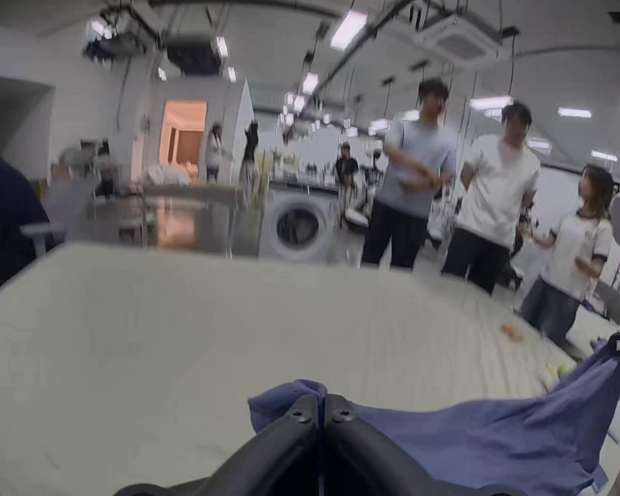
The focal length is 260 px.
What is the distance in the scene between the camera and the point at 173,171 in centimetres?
192.0

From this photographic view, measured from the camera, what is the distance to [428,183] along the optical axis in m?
1.46

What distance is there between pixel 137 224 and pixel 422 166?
9.817ft

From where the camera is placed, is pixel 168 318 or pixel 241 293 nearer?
pixel 168 318

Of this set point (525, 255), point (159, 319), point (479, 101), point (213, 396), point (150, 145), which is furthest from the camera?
point (150, 145)

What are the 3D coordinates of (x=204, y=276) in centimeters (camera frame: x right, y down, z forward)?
(-34.3, 8.4, 80.0)

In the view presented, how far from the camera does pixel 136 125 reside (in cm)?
499.1

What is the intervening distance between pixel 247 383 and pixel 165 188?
1832 mm

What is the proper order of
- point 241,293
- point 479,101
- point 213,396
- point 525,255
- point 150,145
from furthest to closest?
point 150,145
point 479,101
point 525,255
point 241,293
point 213,396

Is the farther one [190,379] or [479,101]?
[479,101]

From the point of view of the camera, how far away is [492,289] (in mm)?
1444

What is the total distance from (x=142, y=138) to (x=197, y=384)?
23.290 feet

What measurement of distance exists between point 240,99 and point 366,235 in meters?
6.01

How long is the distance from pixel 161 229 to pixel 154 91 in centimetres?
477.7

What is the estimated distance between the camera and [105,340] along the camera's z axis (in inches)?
16.61

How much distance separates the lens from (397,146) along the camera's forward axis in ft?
4.94

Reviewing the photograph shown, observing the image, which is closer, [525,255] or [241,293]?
[241,293]

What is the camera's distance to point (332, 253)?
2322mm

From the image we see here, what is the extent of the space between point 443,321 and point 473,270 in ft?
3.17

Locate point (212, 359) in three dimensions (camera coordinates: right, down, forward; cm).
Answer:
(-19.7, 21.5, 46.2)

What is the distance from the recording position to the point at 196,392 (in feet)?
1.23

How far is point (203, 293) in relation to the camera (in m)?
0.70

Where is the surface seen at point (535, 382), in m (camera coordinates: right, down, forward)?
(0.646, 0.358, 0.484)
